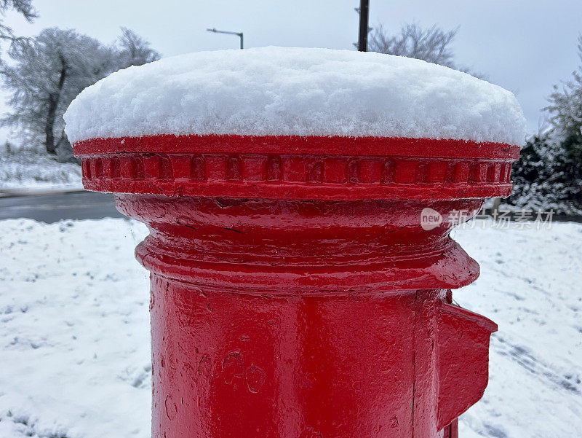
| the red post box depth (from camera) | 726 millimetres |
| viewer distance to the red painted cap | 657 millimetres |
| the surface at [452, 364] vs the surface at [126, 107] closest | the surface at [126, 107] |
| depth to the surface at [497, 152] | 765 millimetres |
